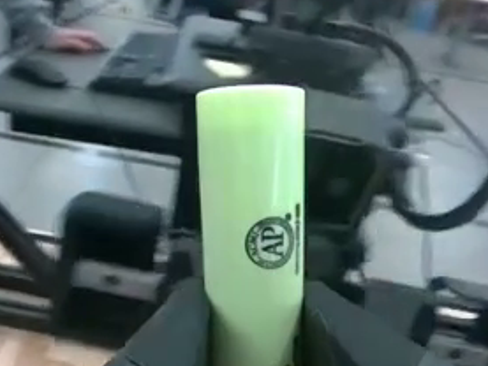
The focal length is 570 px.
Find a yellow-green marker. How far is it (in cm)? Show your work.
Position in the image: (249, 113)
Edges: (210, 300), (300, 300)
Apparent size = 300 − 210 = 90 px
Real size ≈ 1.5 cm
Distance = focal length × real size ÷ apparent size = 570 × 1.5 ÷ 90 = 9.5 cm
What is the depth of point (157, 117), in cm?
98.0
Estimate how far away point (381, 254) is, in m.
2.566
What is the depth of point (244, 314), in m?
0.093
